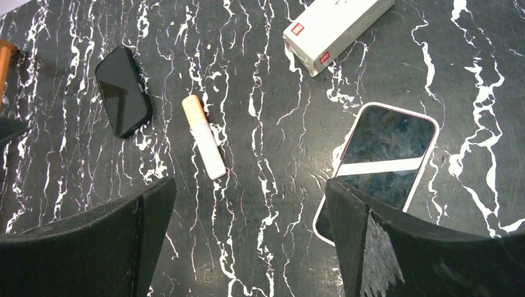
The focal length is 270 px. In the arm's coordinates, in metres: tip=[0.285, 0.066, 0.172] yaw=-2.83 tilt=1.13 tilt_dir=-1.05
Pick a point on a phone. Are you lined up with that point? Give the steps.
Phone: at (390, 142)
Going straight down, the gripper lands at: (313, 194)
Error right in the picture ≈ 0.083 m
Error up in the picture ≈ 0.048 m
Picture right, in the arm's axes = (cos(yaw), sin(yaw)) = (cos(-2.83), sin(-2.83)) = (-0.952, -0.307)
Picture up, in the arm's axes = (-sin(yaw), cos(yaw)) = (0.307, -0.952)
Move = error right * picture right + error up * picture up = 0.083 * (-0.952, -0.307) + 0.048 * (0.307, -0.952) = (-0.064, -0.071) m
New position = tip + move = (0.285, 0.066) + (-0.064, -0.071) = (0.221, -0.005) m
Length of the move = sqrt((-0.064)^2 + (-0.071)^2) = 0.096 m
Lined up (within 0.02 m)? 0.096 >= 0.02, so no
